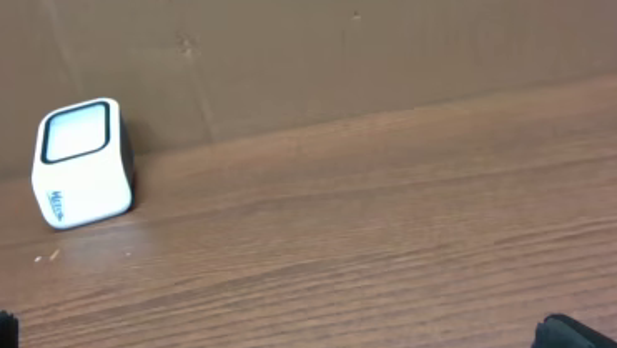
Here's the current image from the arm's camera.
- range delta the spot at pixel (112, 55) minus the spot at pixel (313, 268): 19.6 cm
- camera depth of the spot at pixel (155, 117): 63.9 cm
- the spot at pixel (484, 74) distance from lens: 60.0 cm
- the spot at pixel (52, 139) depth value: 54.2 cm
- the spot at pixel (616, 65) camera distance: 59.0 cm
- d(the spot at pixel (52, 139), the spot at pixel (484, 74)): 46.8 cm
